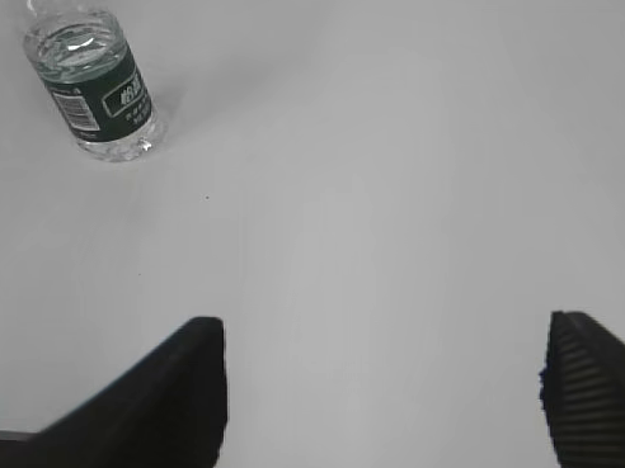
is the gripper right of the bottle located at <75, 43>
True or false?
true

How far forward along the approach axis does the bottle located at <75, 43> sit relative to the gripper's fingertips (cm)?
29.6 centimetres

